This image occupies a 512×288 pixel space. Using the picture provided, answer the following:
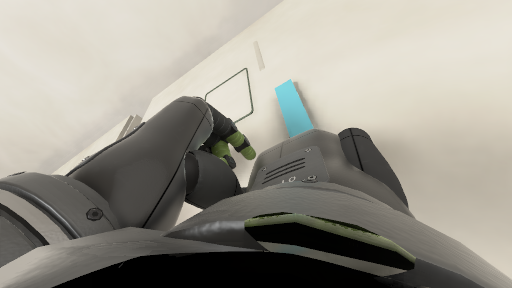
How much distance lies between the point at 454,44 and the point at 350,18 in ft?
0.603

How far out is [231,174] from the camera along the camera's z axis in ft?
0.368

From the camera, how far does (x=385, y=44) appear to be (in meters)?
0.259

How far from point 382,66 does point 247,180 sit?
0.224 meters

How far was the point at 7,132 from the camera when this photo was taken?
103.4 cm

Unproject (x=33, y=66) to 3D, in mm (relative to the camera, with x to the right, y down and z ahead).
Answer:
(-945, -329, 814)

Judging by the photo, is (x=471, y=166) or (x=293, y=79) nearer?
(x=471, y=166)

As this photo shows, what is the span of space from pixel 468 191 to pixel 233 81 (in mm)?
421

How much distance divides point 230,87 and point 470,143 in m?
0.396

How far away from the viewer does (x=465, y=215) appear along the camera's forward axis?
130 millimetres

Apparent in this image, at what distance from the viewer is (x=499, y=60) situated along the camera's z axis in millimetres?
173

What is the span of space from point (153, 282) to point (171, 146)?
6.9 centimetres

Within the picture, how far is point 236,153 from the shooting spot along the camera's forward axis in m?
0.298

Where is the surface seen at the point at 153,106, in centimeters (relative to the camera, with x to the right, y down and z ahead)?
(-38.2, -14.0, 71.4)

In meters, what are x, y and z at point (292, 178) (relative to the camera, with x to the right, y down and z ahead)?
(0.013, 0.013, 0.070)

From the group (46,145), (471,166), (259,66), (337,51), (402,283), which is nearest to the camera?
(402,283)

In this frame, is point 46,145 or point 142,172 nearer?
point 142,172

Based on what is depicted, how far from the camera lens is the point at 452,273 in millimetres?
13

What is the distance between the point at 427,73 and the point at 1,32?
1296 millimetres

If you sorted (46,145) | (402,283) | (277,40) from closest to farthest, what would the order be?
(402,283), (277,40), (46,145)

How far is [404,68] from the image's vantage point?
222 millimetres

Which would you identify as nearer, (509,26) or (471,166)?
(471,166)

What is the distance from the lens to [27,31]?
2.378ft
